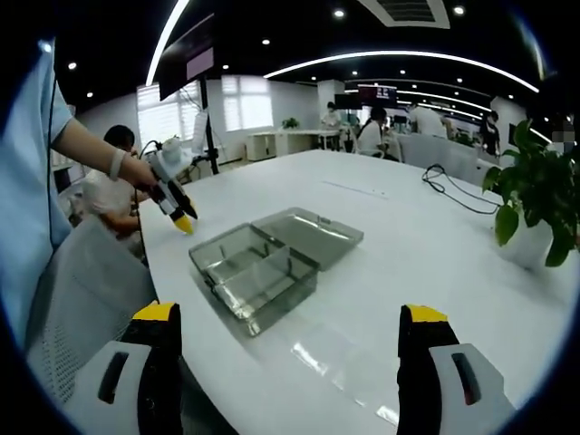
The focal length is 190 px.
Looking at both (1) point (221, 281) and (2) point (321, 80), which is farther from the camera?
(2) point (321, 80)

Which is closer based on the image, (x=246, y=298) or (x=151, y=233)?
(x=246, y=298)

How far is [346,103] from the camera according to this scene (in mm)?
3121

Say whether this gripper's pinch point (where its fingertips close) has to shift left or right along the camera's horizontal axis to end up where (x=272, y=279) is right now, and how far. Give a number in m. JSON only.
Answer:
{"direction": "left", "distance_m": 0.030}

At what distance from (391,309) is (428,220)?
0.963 feet

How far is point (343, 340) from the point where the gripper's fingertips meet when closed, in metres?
0.10

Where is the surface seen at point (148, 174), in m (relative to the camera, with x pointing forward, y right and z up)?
(0.299, -0.286, 0.095)

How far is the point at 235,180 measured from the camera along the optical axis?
0.74 metres

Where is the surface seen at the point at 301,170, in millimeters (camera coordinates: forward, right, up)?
(794, 45, 216)

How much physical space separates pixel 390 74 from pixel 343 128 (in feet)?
8.73

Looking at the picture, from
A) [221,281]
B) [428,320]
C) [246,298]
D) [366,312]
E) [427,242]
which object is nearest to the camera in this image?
[428,320]

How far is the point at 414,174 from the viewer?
2.384 feet

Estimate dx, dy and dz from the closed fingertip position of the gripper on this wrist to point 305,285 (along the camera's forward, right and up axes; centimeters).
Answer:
(9.3, 1.4, -1.5)

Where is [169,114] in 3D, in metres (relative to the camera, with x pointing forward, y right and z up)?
(3.334, -2.874, 2.530)

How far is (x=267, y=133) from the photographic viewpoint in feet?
13.60

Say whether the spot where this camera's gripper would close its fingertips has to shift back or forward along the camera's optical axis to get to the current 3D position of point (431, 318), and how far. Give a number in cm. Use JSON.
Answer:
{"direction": "back", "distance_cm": 5.7}

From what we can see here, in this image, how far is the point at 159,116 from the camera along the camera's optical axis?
10.529 ft

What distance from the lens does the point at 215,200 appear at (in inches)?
22.15

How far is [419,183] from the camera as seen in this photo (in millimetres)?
615

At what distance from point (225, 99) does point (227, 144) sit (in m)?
1.27

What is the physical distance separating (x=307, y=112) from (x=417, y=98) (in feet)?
12.24

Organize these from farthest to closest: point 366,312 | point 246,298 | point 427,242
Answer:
point 427,242 → point 246,298 → point 366,312

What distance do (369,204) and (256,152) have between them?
181.62 inches

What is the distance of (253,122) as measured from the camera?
470.6cm

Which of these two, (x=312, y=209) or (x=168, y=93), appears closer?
(x=312, y=209)

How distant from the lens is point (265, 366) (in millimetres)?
154

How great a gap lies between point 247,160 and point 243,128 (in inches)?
36.90
